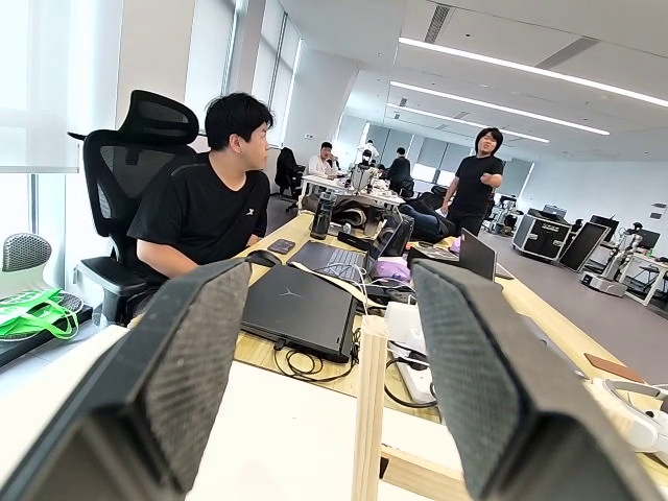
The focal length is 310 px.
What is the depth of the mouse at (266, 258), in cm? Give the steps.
True span: about 10.2 cm
Endpoints: (248, 254), (281, 262)
Span in pixels = sqrt((281 - 248)^2 + (262 - 254)^2) = 34 px
Distance from the camera = focal length * true span / span in pixels = 310 * 10.2 / 34 = 93.0 cm
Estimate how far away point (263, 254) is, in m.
0.991
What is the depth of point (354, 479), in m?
0.237
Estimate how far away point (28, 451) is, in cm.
4.2
